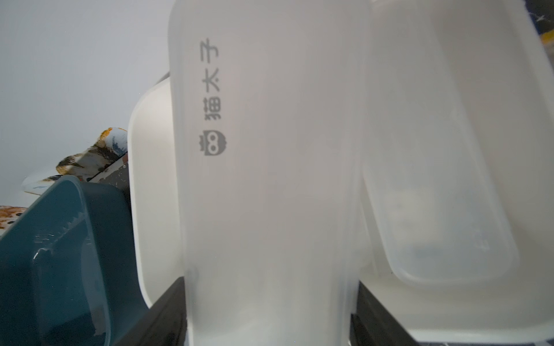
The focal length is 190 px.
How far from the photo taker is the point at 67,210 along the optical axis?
36.0cm

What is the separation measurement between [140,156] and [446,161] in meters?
0.304

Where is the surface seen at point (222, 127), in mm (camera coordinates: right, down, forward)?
(-18, -18, 77)

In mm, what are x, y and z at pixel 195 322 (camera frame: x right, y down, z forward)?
(-29, 55, 78)

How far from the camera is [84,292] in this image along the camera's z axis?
0.364 m

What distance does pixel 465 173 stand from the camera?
0.439 feet

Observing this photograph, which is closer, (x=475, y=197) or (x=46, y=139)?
(x=475, y=197)

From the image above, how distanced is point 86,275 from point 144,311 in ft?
0.656

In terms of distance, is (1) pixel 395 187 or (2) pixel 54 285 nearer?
(1) pixel 395 187

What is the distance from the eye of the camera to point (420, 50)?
0.147 metres

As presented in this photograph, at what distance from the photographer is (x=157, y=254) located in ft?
0.758

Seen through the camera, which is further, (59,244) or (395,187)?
(59,244)

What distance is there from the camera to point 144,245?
224 mm

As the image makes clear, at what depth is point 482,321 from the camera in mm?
114

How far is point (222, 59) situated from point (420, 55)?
158mm

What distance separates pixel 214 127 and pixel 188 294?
0.236 feet

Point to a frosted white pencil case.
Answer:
(270, 179)

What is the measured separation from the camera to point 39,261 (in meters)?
0.415
